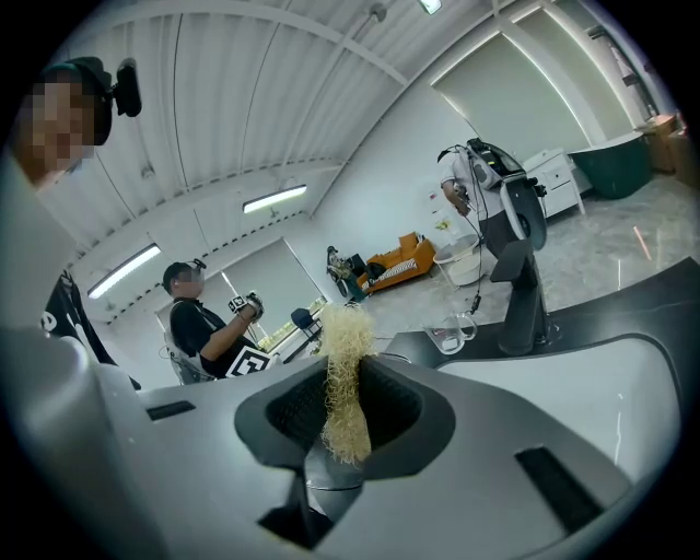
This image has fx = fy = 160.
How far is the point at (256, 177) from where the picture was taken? Around 1.965 m.
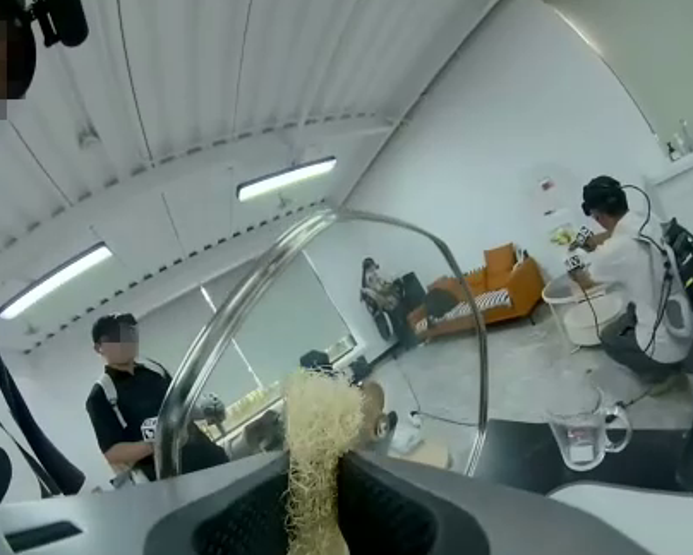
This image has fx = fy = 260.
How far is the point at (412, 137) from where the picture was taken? Around 3.186 m.
